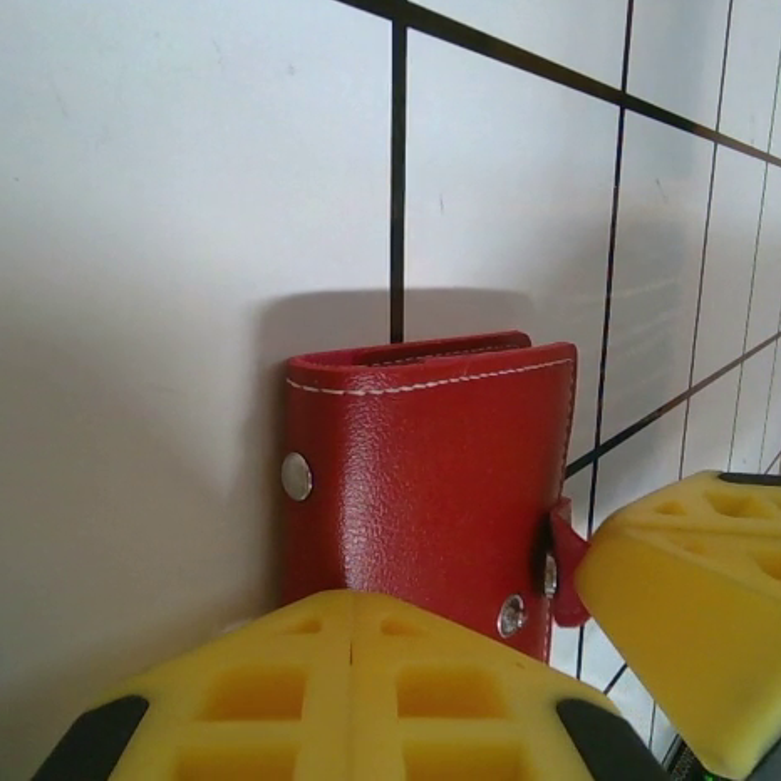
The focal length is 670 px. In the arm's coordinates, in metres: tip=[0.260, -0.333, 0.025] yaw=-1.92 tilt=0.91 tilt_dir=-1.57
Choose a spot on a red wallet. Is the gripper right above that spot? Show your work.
Red wallet: pixel (424, 461)
Where the gripper would land: (279, 591)
Error right in the image: about 0.016 m
Error up in the image: about 0.021 m
Image right, in the arm's axes = (cos(yaw), sin(yaw)) = (cos(-1.92), sin(-1.92)) = (-0.342, -0.940)
Image up, in the arm's axes = (-sin(yaw), cos(yaw)) = (0.940, -0.342)
Move = error right * image right + error up * image up = 0.016 * (-0.342, -0.940) + 0.021 * (0.940, -0.342) = (0.014, -0.022) m
Goal = tip + move = (0.260, -0.333) + (0.014, -0.022) = (0.274, -0.355) m
Length of the move = sqrt(0.014^2 + (-0.022)^2) = 0.026 m
Lined up (within 0.02 m)? 0.026 >= 0.02, so no
